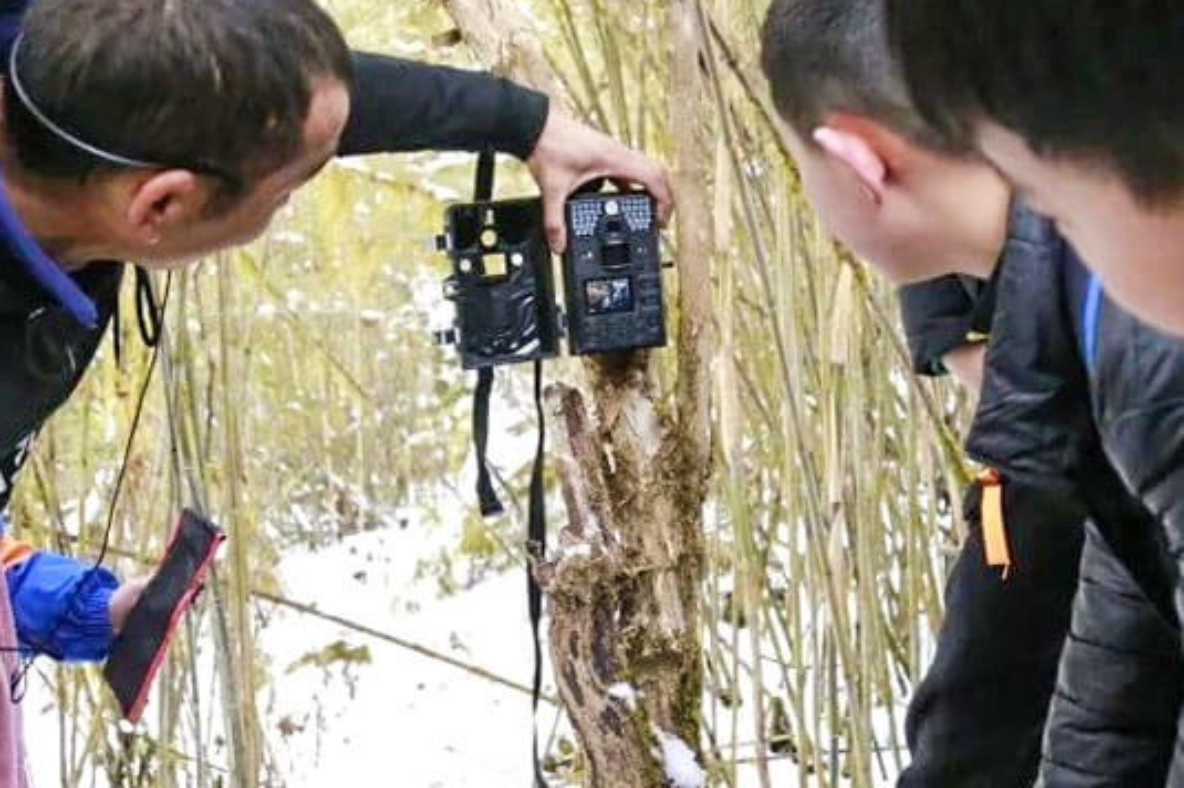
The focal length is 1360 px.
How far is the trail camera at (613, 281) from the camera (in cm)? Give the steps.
Opposite edges: (601, 187), (609, 353)
True size ≈ 10.6 cm
Size in pixels = √((609 - 601)² + (353 - 187)²) = 166 px
Distance = focal length × true size / size in pixels = 1360 × 10.6 / 166 = 86.8 cm
